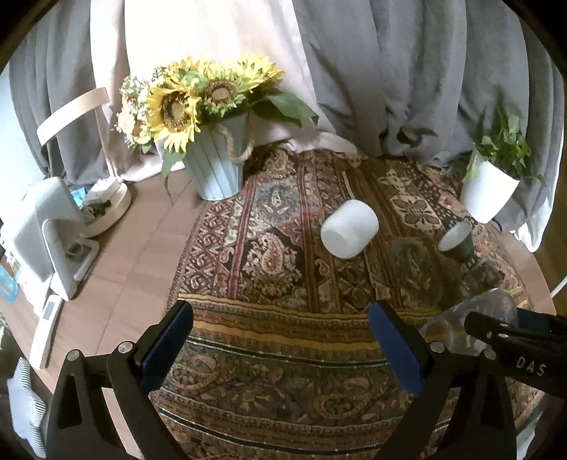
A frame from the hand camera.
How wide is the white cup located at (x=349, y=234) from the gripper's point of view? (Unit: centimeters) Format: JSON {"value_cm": 8.5}
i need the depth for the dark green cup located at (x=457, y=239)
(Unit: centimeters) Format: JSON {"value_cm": 26.9}
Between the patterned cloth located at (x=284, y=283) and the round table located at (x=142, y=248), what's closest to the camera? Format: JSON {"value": "patterned cloth"}
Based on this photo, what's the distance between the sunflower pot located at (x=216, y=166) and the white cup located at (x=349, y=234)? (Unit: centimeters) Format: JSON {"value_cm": 24.3}
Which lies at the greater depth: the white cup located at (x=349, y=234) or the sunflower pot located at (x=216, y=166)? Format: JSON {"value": "sunflower pot"}
